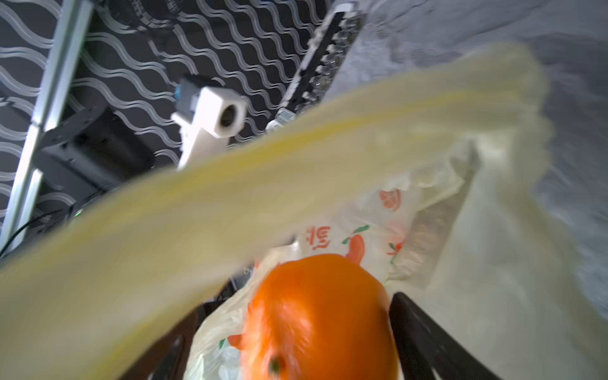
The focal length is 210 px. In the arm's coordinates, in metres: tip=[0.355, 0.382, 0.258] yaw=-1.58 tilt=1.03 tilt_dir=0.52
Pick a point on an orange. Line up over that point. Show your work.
Orange: at (317, 333)
Going straight down, the gripper lands at: (296, 307)
Error right in the image ≈ 0.014 m
Error up in the image ≈ -0.006 m
Image right, in the arm's axes = (cos(yaw), sin(yaw)) = (cos(-1.58), sin(-1.58)) = (-0.009, -1.000)
Image up, in the arm's axes = (-sin(yaw), cos(yaw)) = (1.000, -0.009)
Move = error right × image right + error up × image up = 0.014 × (-0.009, -1.000) + (-0.006) × (1.000, -0.009) = (-0.006, -0.014) m
Target = tip + move = (0.355, 0.382) + (-0.006, -0.014) = (0.349, 0.368) m
Length of the move = √((-0.006)² + (-0.014)²) = 0.015 m
Lined up before moving (within 0.02 m)? 0.015 < 0.02, so yes
